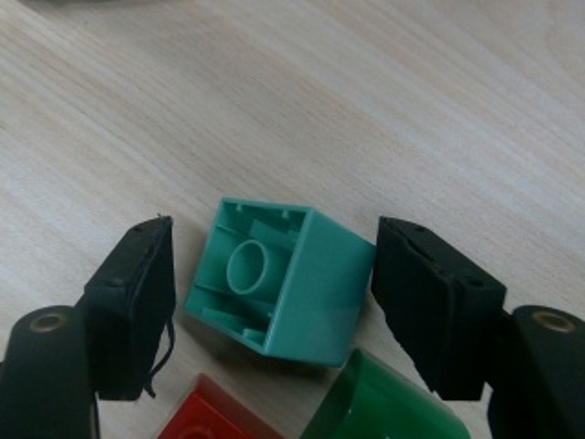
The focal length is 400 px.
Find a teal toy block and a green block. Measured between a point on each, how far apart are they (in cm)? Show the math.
Teal toy block: pixel (286, 266), depth ≈ 8.3 cm
Green block: pixel (373, 406), depth ≈ 9.1 cm
Difference across the image ≈ 4.0 cm
Depth difference = 9.1 - 8.3 = 0.8 cm
Distance = √(difference across the image² + depth difference²) = √(4.0² + 0.8²) = 4.1 cm
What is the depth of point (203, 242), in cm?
11.4
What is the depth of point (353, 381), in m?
0.097
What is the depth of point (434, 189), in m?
0.117
